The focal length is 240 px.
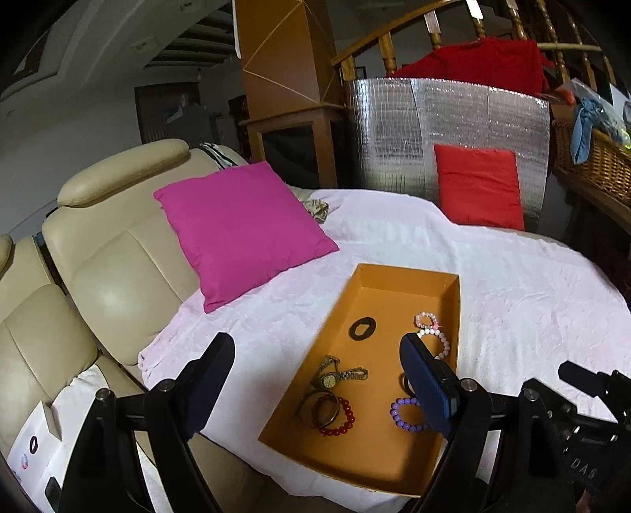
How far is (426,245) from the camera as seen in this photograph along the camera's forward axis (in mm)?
632

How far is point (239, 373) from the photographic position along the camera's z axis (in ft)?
1.24

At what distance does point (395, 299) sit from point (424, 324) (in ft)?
0.30

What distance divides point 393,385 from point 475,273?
1.171ft

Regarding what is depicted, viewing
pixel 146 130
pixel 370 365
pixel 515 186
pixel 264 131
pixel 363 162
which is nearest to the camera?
pixel 370 365

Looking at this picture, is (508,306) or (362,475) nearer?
(362,475)

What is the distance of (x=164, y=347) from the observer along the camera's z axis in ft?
1.46

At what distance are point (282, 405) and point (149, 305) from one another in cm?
41.7

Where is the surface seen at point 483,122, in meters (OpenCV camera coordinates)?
(0.758, -0.670, 0.732)

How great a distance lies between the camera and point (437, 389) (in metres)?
0.07

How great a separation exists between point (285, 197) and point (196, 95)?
15.321ft

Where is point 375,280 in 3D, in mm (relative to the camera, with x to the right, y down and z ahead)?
(122, 19, 475)

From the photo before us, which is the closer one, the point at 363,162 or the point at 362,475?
the point at 362,475

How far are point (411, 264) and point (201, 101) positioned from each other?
5168mm

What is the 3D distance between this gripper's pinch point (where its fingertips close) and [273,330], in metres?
0.34

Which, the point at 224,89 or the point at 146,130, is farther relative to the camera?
the point at 224,89

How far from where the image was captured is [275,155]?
1063 millimetres

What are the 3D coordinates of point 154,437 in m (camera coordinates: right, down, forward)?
(-0.047, 0.049, 0.047)

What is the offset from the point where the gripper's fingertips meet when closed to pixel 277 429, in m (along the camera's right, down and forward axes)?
(-0.047, 0.163, 0.125)

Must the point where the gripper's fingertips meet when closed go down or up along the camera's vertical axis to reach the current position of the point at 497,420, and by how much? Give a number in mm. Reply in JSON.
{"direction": "down", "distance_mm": 19}

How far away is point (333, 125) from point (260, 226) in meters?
0.69

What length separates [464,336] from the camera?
0.35 metres

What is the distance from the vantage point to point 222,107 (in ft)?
12.11

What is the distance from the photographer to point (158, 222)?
21.60 inches

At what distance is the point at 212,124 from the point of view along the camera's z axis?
361.9 cm

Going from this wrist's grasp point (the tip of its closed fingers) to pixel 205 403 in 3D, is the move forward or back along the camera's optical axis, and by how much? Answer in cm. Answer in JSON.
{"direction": "back", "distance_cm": 5.2}

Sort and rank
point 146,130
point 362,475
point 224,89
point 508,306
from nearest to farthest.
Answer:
point 362,475
point 508,306
point 146,130
point 224,89
